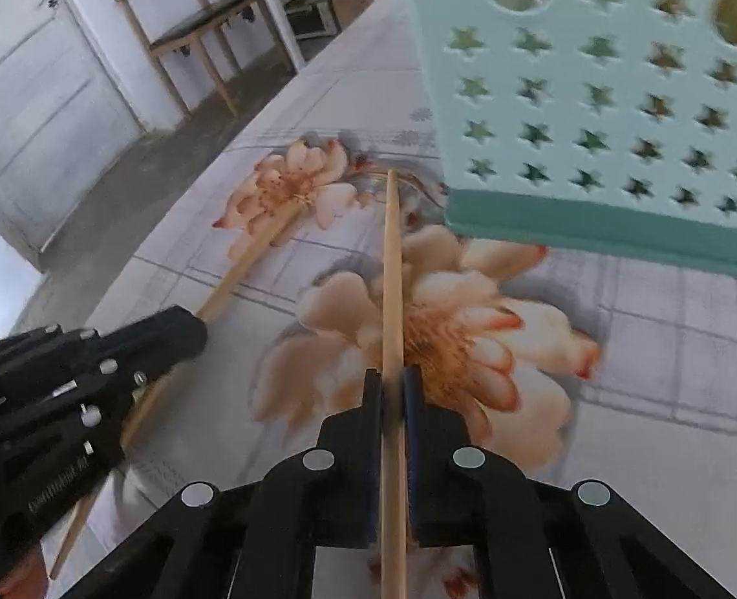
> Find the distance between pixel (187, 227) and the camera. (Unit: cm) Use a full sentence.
From where the picture was taken, pixel (187, 227) is about 19.6cm away.
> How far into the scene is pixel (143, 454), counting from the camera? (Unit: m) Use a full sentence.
Along the camera's viewing axis, pixel (143, 454) is 0.127m out.
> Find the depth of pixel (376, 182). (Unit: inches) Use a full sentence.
Pixel (376, 182) has a depth from the camera of 6.7in.
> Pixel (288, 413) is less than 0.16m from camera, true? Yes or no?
yes
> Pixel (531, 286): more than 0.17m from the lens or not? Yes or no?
no
